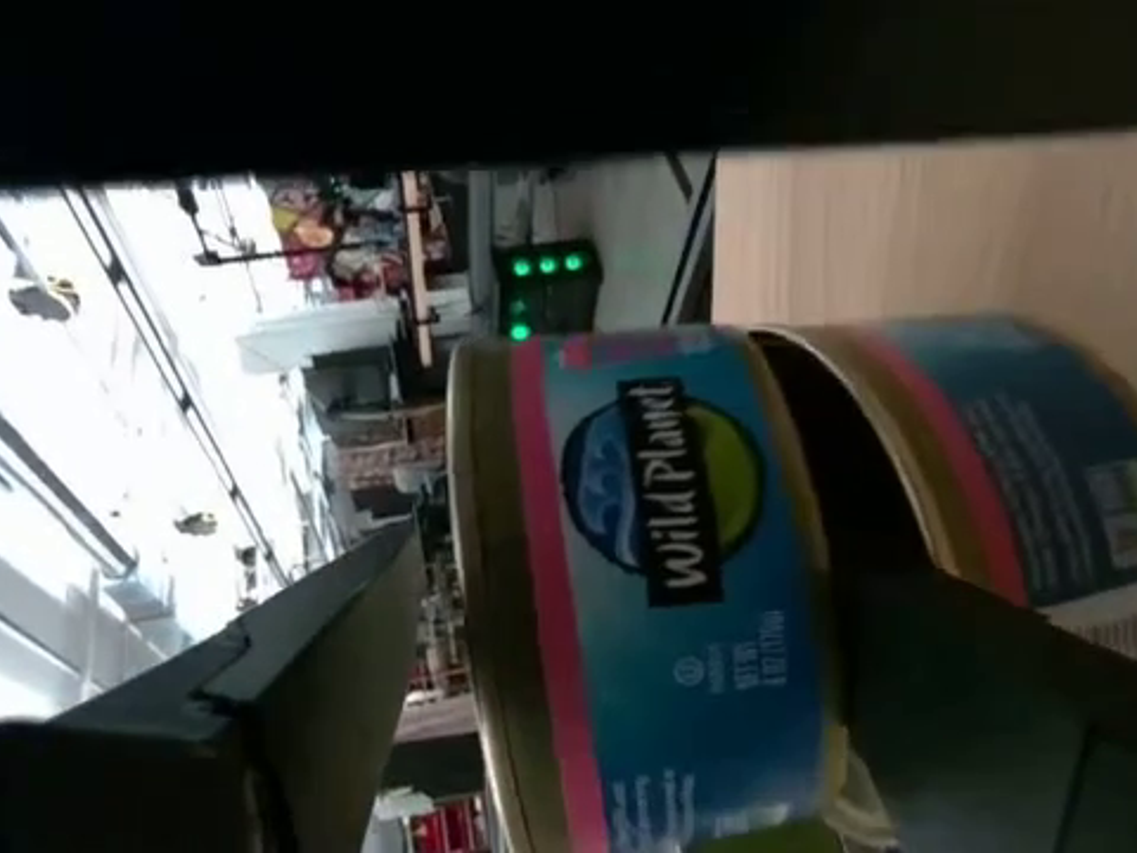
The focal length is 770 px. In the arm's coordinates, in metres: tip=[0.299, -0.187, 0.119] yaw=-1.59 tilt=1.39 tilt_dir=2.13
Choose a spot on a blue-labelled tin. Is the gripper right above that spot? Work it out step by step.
Blue-labelled tin: at (628, 569)
Going straight down, the gripper lands at: (1100, 460)
Gap right in the picture ≈ 0.008 m, ignoring height (the point only appears left of the landing spot because of the viewpoint)
Gap up in the picture ≈ 0.010 m, ignoring height (the point only appears below the landing spot because of the viewpoint)
Picture right, in the arm's axes = (cos(yaw), sin(yaw)) = (cos(-1.59), sin(-1.59)) = (-0.019, -1.000)
Picture up, in the arm's axes = (-sin(yaw), cos(yaw)) = (1.000, -0.019)
Move = gap right × picture right + gap up × picture up = 0.008 × (-0.019, -1.000) + 0.010 × (1.000, -0.019) = (0.010, -0.008) m
Target = tip + move = (0.299, -0.187) + (0.010, -0.008) = (0.309, -0.195) m
Length of the move = √(0.010² + (-0.008)²) = 0.013 m
Lined up (within 0.02 m)? 0.013 < 0.02, so yes
